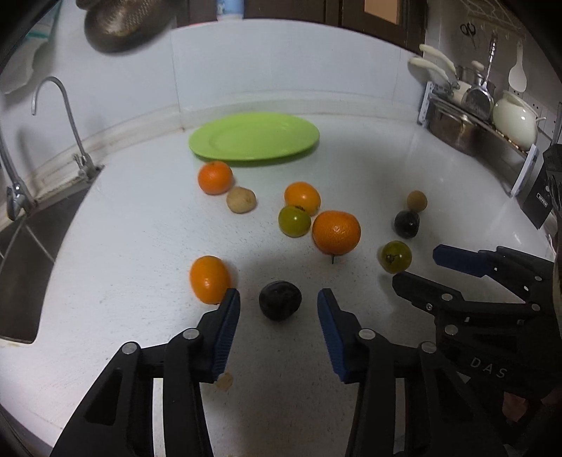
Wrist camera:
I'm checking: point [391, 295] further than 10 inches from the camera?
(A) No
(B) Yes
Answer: (A) No
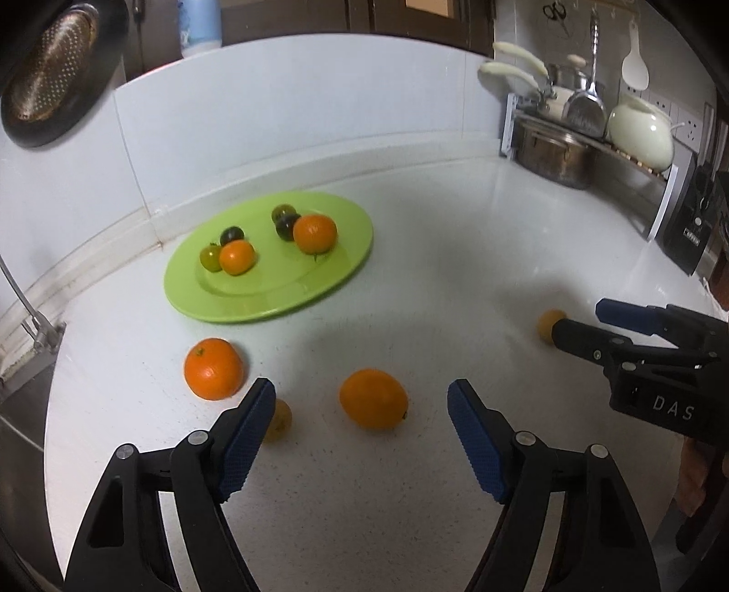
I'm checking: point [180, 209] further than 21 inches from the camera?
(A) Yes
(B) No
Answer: (B) No
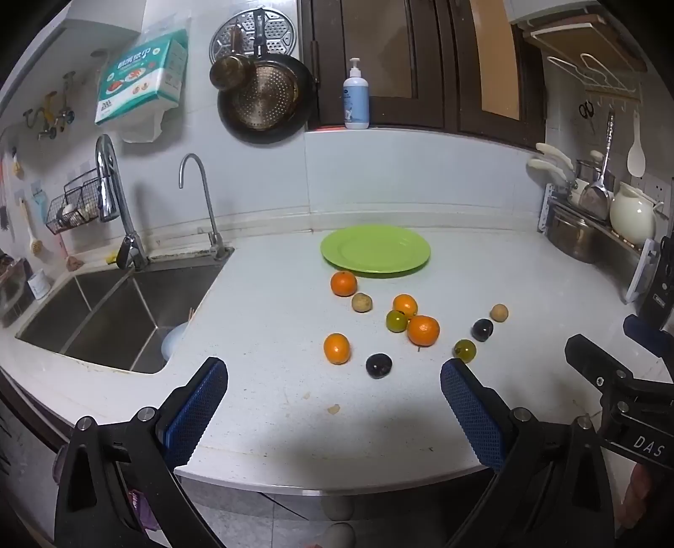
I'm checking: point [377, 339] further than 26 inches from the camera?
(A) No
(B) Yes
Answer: (A) No
